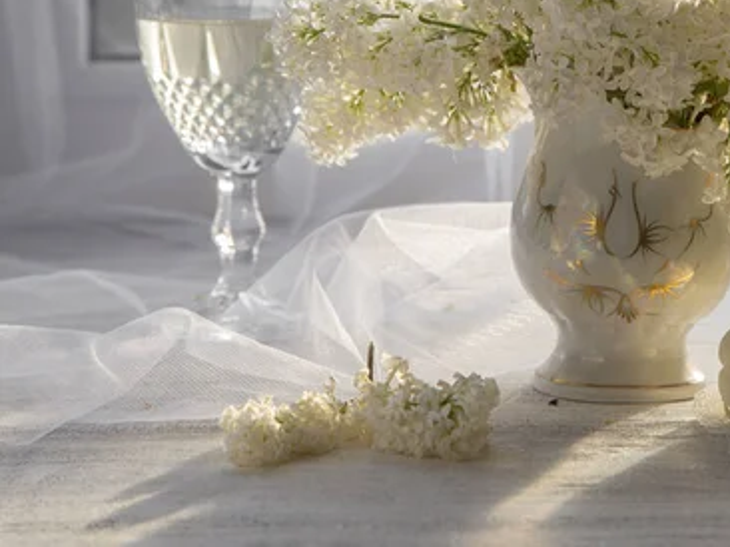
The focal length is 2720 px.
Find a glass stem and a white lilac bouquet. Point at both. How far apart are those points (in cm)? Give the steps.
Glass stem: pixel (236, 236), depth ≈ 124.6 cm
White lilac bouquet: pixel (635, 10), depth ≈ 97.0 cm
Gap in the image plane ≈ 20.1 cm
Depth gap = 124.6 - 97.0 = 27.6 cm
Straight-line distance = √(gap in the image plane² + depth gap²) = √(20.1² + 27.6²) = 34.1 cm
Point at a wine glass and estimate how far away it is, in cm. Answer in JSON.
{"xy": [224, 64], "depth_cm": 120.5}
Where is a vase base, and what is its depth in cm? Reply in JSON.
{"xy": [619, 392], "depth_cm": 104.8}
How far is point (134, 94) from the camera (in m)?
1.464
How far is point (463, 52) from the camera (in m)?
1.012
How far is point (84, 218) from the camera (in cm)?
145.8
